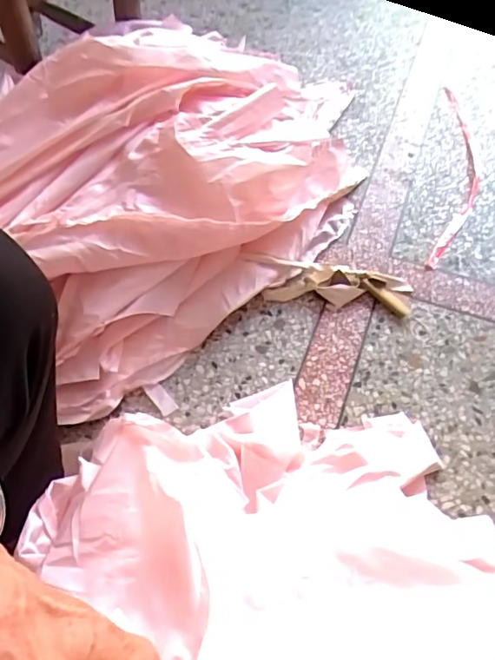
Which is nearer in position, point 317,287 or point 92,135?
point 92,135

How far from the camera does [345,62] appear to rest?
1.02 m

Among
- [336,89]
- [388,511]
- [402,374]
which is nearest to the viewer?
[388,511]

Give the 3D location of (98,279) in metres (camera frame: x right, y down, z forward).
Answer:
(-0.177, -0.060, 0.620)

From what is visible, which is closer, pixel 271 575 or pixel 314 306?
pixel 271 575

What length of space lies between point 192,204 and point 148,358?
0.20 metres

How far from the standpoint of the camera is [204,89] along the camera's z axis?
696 millimetres

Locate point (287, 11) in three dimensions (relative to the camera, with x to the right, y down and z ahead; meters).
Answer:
(0.085, -0.667, 1.093)

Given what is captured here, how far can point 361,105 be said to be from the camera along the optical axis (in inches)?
38.12

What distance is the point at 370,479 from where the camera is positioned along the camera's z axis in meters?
0.56

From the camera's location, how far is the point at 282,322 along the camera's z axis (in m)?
0.74

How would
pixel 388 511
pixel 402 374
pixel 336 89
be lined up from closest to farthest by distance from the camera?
pixel 388 511 → pixel 402 374 → pixel 336 89

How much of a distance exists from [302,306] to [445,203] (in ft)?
1.04

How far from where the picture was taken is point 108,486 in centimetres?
47.2

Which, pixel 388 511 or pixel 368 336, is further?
pixel 368 336

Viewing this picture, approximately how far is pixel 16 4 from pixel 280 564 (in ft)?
2.60

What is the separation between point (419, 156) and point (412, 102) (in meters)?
0.15

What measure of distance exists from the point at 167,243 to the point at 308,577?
406 millimetres

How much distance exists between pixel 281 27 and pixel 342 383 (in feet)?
2.57

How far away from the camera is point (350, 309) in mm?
743

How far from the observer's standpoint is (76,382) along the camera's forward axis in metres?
0.62

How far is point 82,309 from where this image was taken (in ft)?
2.02

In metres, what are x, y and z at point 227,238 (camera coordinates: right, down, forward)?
(-0.026, -0.117, 0.668)
